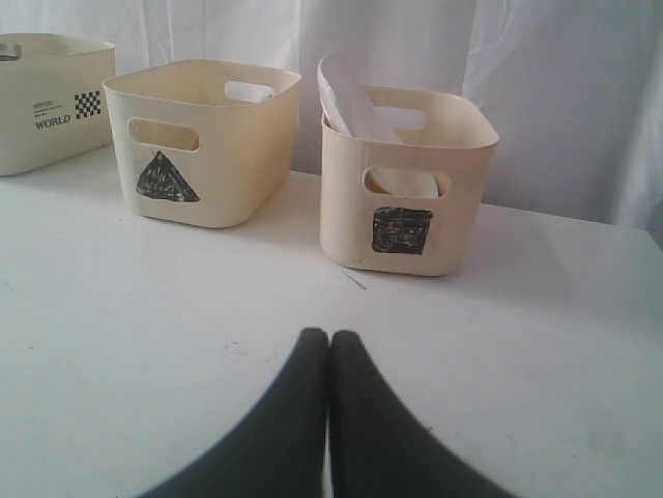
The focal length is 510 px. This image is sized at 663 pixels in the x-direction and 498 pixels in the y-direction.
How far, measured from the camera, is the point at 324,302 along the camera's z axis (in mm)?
488

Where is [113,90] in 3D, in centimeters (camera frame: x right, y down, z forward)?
(-22.5, -14.1, 53.4)

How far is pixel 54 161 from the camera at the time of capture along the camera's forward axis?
27.63 inches

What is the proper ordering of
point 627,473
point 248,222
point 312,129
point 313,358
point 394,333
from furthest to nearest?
point 312,129 > point 248,222 > point 394,333 > point 627,473 > point 313,358

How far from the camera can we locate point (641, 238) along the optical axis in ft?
2.14

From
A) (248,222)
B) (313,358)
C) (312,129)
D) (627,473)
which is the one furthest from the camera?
(312,129)

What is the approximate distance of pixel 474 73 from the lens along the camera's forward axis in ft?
2.39

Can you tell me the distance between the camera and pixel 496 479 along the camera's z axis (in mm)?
326

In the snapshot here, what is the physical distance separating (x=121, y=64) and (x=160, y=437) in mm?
704

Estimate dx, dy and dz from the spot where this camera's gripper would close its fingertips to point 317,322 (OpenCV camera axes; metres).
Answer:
(-0.011, 0.054, 0.340)

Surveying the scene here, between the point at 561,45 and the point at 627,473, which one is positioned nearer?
the point at 627,473

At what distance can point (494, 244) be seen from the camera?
61.5cm

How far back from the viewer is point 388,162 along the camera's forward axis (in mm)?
470

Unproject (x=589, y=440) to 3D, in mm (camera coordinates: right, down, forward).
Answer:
(180, 149, 359)

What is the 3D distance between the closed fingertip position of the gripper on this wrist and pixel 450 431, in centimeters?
27.6

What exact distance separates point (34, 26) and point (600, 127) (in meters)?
0.91

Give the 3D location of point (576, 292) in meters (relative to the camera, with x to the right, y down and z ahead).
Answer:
(0.253, 0.067, 0.530)

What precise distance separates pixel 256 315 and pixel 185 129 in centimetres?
24.0

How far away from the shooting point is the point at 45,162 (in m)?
0.68

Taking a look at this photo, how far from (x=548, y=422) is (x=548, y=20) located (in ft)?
1.74

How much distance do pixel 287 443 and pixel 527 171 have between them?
0.77 meters

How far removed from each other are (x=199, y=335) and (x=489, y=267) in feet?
1.05

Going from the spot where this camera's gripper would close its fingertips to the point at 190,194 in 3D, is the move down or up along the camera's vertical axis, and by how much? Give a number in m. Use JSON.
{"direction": "up", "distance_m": 0.068}

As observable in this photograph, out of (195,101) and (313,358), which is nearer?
(313,358)

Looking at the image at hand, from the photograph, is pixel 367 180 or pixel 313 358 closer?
pixel 313 358

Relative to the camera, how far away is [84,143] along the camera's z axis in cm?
72.7

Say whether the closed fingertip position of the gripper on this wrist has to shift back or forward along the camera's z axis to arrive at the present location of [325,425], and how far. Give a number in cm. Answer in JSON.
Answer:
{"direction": "back", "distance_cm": 4.2}
